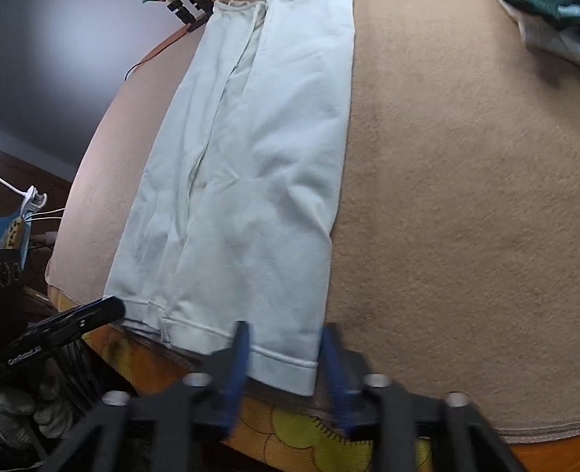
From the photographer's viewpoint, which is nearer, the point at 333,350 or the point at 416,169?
the point at 333,350

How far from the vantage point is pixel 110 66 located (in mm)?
577

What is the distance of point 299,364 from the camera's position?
0.111 meters

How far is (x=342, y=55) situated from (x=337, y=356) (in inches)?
7.34

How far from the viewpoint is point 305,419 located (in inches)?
4.27

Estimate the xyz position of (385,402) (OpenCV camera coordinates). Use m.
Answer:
(0.028, 0.047, 0.064)

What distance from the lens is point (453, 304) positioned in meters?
0.095

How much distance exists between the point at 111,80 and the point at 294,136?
88.7 centimetres

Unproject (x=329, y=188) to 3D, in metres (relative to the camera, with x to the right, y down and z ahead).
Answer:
(0.019, -0.024, 0.134)

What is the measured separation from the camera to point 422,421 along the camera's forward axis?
2.30 inches

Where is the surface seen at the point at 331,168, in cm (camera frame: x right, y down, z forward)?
(2.1, -3.5, 13.6)

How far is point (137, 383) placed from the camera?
170mm

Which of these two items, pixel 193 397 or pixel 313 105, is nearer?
pixel 193 397

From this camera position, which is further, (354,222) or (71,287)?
(71,287)

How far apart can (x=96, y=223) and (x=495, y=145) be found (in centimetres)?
38.3

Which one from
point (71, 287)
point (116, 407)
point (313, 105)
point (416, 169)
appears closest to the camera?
point (116, 407)

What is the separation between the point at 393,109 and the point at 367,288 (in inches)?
4.00

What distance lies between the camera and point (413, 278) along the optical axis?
0.107 metres

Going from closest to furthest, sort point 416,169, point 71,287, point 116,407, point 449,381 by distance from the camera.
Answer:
point 116,407
point 449,381
point 416,169
point 71,287

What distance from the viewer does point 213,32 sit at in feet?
0.899

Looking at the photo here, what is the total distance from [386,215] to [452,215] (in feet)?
0.104

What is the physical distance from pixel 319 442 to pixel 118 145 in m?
0.412

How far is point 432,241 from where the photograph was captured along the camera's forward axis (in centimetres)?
10.7
